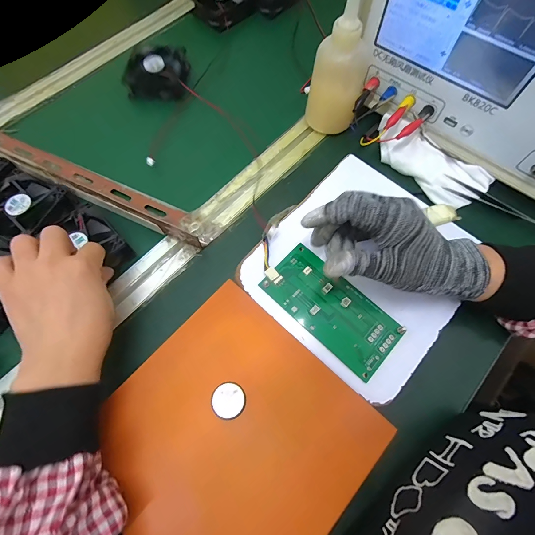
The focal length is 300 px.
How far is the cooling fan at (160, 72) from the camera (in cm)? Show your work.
Opposite edges: (123, 73), (190, 72)
Actual size ≈ 9.9 cm
Apparent size = √((190 - 123)² + (73 - 72)²) = 67 px
Depth = focal length × actual size / apparent size = 300 × 9.9 / 67 = 44.3 cm
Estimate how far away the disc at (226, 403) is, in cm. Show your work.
Opposite edges: (228, 381), (228, 420)
Actual size ≈ 3.4 cm
Apparent size = 420 - 381 = 39 px
Depth = focal length × actual size / apparent size = 300 × 3.4 / 39 = 26.2 cm
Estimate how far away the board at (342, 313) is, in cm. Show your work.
Opposite edges: (269, 267), (383, 361)
Actual size ≈ 14.5 cm
Apparent size = √((383 - 269)² + (361 - 267)²) = 148 px
Depth = focal length × actual size / apparent size = 300 × 14.5 / 148 = 29.4 cm
